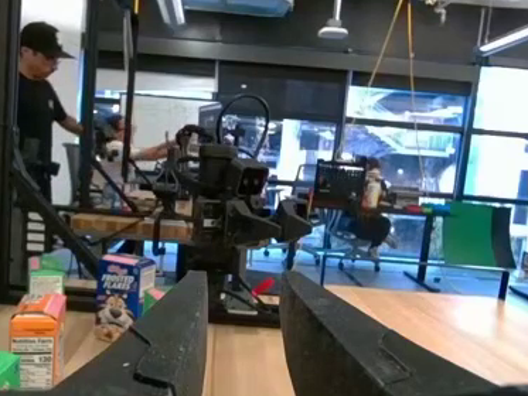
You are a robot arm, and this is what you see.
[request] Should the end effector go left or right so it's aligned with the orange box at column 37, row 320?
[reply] Left.
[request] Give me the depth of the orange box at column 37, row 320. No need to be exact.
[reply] 413 millimeters.
